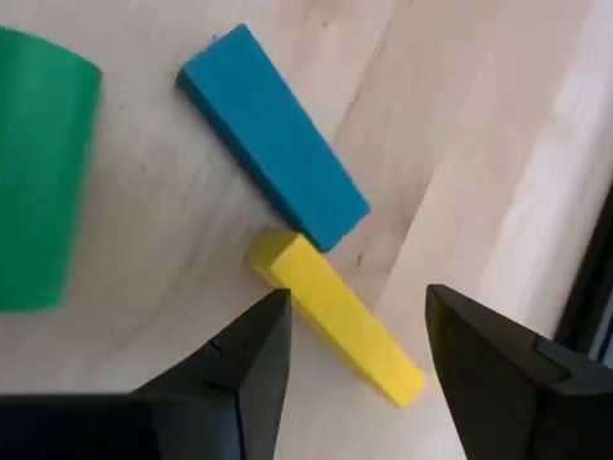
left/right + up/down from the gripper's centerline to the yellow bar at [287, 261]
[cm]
Left 2 centimeters / up 0 centimeters
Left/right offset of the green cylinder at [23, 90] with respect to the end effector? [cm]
Left 7 centimeters
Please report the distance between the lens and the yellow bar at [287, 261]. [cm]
12 centimeters
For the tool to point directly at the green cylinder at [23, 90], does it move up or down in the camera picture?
Up
